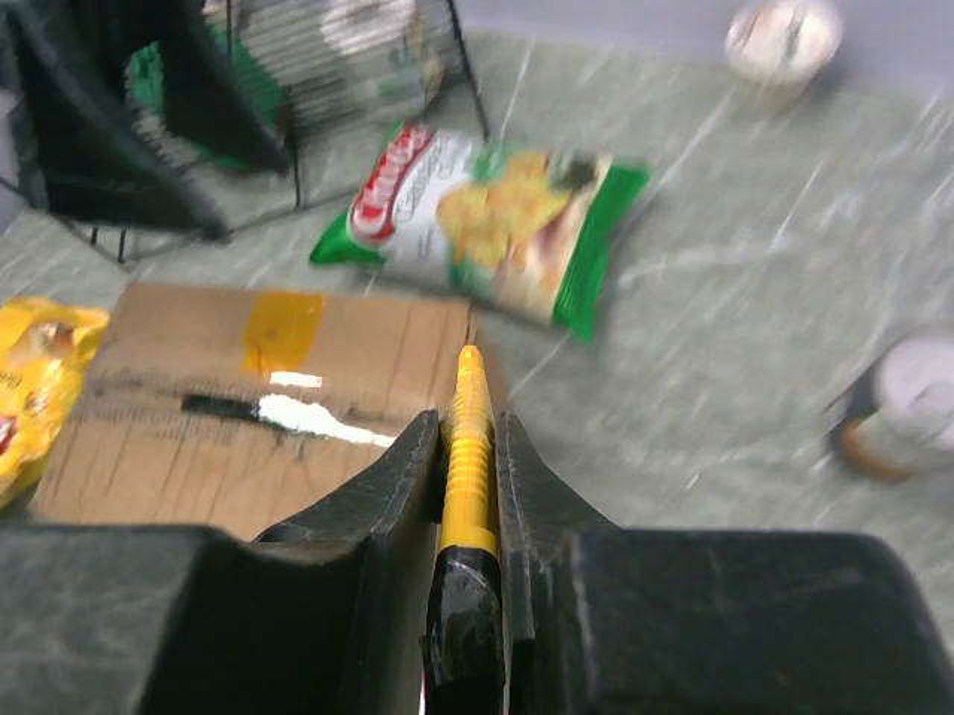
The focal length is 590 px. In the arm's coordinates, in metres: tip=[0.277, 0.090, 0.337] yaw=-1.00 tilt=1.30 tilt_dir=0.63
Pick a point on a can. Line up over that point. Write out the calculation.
Can: at (892, 432)
Spot straight below the gripper: (467, 426)
Offset right in the image: about 0.200 m
Offset up in the image: about 0.057 m
Image right, in the arm's axes = (cos(yaw), sin(yaw)) = (cos(-1.00), sin(-1.00)) = (0.540, -0.841)
Image up, in the arm's axes = (-sin(yaw), cos(yaw)) = (0.841, 0.540)
Move = offset right * image right + offset up * image up = 0.200 * (0.540, -0.841) + 0.057 * (0.841, 0.540) = (0.156, -0.137) m
Goal = tip + move = (0.277, 0.090) + (0.156, -0.137) = (0.433, -0.047) m
Distance to move = sqrt(0.156^2 + (-0.137)^2) = 0.208 m
Lined up before the move (within 0.02 m)? 0.208 >= 0.02, so no
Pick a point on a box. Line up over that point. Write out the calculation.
Box: at (134, 461)
Spot straight below the gripper: (467, 426)
Offset right in the image: about -0.238 m
Offset up in the image: about 0.037 m (measured in the arm's xy plane; from this camera angle, the point appears below the landing spot)
Image right, in the arm's axes = (cos(yaw), sin(yaw)) = (cos(-1.00), sin(-1.00)) = (0.540, -0.841)
Image up, in the arm's axes = (-sin(yaw), cos(yaw)) = (0.841, 0.540)
Move = offset right * image right + offset up * image up = -0.238 * (0.540, -0.841) + 0.037 * (0.841, 0.540) = (-0.097, 0.220) m
Goal = tip + move = (0.277, 0.090) + (-0.097, 0.220) = (0.180, 0.310) m
Distance to move = sqrt((-0.097)^2 + 0.220^2) = 0.240 m
Lined up before the move (within 0.02 m)? 0.240 >= 0.02, so no
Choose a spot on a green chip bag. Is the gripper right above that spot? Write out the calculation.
Green chip bag: at (504, 224)
Spot straight below the gripper: (467, 426)
Offset right in the image: about -0.034 m (measured in the arm's xy plane; from this camera angle, the point appears right of the landing spot)
Offset up in the image: about 0.245 m
Image right, in the arm's axes = (cos(yaw), sin(yaw)) = (cos(-1.00), sin(-1.00)) = (0.540, -0.841)
Image up, in the arm's axes = (-sin(yaw), cos(yaw)) = (0.841, 0.540)
Move = offset right * image right + offset up * image up = -0.034 * (0.540, -0.841) + 0.245 * (0.841, 0.540) = (0.188, 0.161) m
Goal = tip + move = (0.277, 0.090) + (0.188, 0.161) = (0.465, 0.251) m
Distance to move = sqrt(0.188^2 + 0.161^2) = 0.248 m
Lined up (within 0.02 m)? 0.248 >= 0.02, so no
